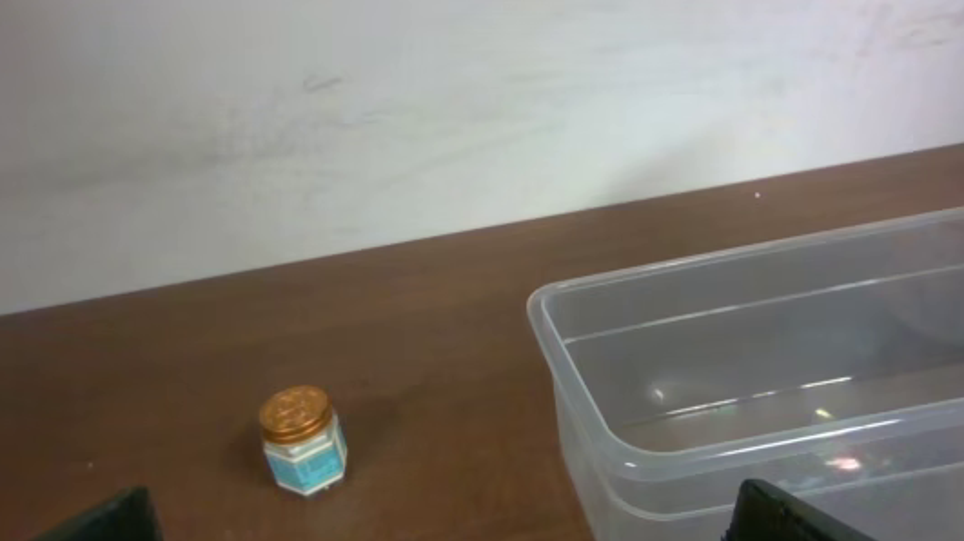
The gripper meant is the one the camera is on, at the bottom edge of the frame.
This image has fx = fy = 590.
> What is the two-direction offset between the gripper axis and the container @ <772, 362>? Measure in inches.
It's 7.3 in to the right and 4.2 in down in the gripper's frame.
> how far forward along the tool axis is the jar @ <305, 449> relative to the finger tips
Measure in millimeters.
The jar @ <305, 449>: 178 mm.
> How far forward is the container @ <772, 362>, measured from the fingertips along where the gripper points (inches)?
Approx. 8.6 in.
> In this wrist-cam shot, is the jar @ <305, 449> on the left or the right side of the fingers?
Going by the photo, left.
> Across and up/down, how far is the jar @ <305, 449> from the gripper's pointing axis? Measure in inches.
In the gripper's own frame, pointing the fingers straight at the jar @ <305, 449> calls for a shift of 3.0 in to the left and 5.3 in down.
